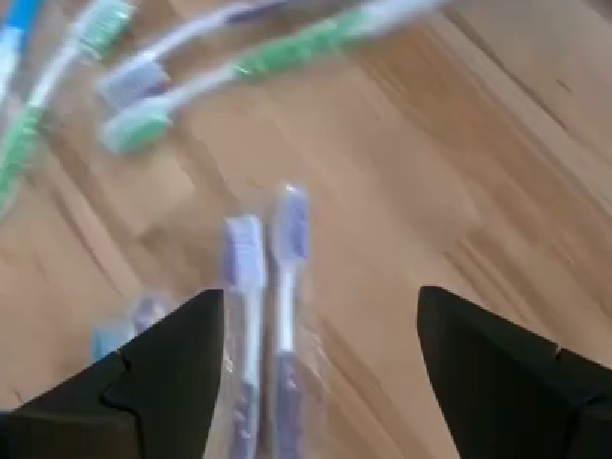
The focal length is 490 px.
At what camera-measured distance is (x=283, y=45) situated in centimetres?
20.8

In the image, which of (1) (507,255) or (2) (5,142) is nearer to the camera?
(1) (507,255)

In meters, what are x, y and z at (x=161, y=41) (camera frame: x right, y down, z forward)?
(-0.066, -0.086, 0.216)

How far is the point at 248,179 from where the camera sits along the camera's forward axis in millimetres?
206

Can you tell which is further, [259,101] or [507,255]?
[259,101]

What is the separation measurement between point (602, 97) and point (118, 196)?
0.676ft

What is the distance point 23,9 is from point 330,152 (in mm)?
170

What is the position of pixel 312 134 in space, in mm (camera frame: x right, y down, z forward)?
(2, -41, 207)

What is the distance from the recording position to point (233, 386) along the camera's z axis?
19.1 cm

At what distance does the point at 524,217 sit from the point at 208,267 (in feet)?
0.42

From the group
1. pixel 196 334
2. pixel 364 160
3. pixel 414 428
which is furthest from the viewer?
pixel 364 160

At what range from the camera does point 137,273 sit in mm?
203

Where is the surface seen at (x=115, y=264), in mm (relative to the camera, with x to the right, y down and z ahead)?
(-82, 15, 205)

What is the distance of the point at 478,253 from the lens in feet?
0.63

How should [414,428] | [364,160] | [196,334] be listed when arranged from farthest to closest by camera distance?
1. [364,160]
2. [414,428]
3. [196,334]

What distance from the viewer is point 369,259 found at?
0.641 feet

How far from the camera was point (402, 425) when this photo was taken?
183 millimetres

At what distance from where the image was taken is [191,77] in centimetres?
21.8

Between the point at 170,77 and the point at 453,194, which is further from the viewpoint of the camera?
the point at 170,77

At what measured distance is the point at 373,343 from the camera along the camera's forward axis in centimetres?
18.9

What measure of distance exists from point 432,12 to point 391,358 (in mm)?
147

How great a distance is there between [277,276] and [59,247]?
9.9 cm

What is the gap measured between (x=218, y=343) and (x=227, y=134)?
0.434ft
